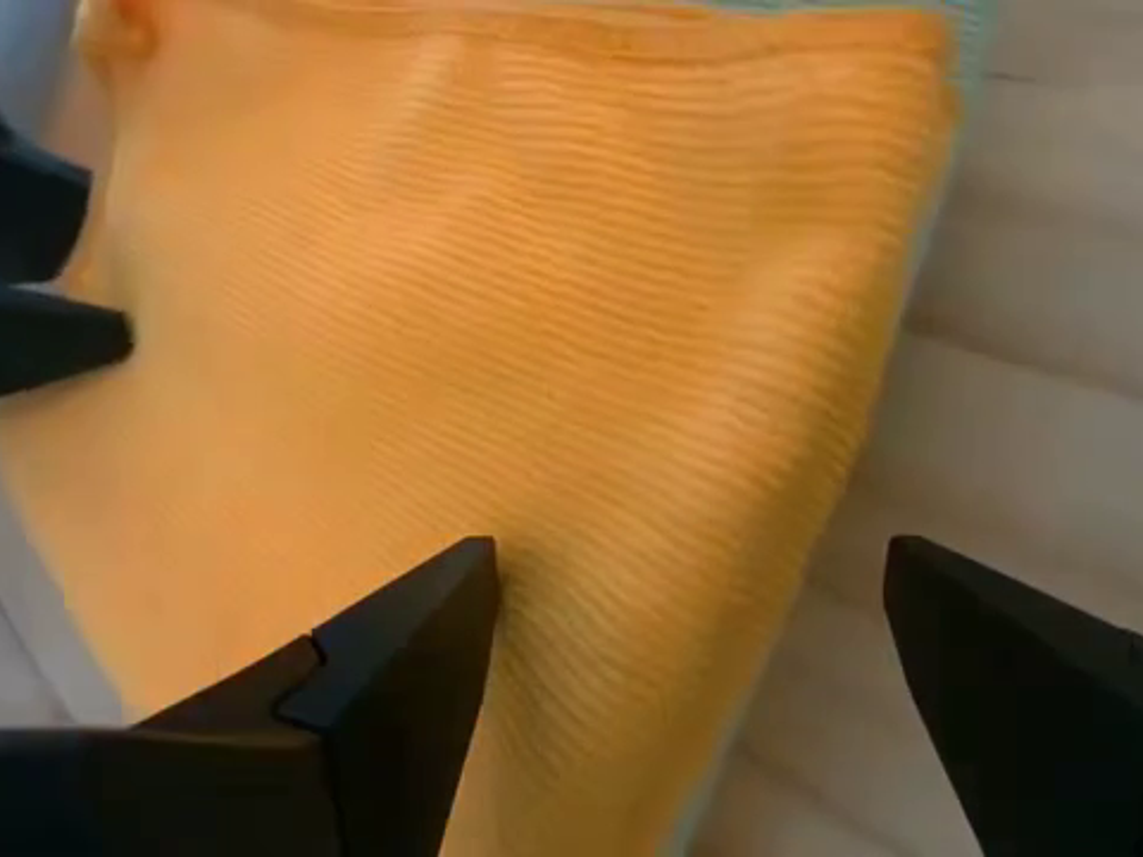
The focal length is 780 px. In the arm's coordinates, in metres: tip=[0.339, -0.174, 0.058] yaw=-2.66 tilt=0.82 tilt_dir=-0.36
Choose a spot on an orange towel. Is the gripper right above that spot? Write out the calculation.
Orange towel: pixel (501, 241)
Going straight down, the gripper lands at: (708, 564)
Gap right in the picture ≈ -0.028 m
Gap up in the picture ≈ 0.051 m
Picture right, in the arm's axes = (cos(yaw), sin(yaw)) = (cos(-2.66), sin(-2.66)) = (-0.886, -0.463)
Picture up, in the arm's axes = (-sin(yaw), cos(yaw)) = (0.463, -0.886)
Move = gap right × picture right + gap up × picture up = -0.028 × (-0.886, -0.463) + 0.051 × (0.463, -0.886) = (0.048, -0.032) m
Target = tip + move = (0.339, -0.174) + (0.048, -0.032) = (0.387, -0.206) m
Distance to move = √(0.048² + (-0.032)²) = 0.058 m
Lined up (within 0.02 m)? 0.058 ≥ 0.02, so no
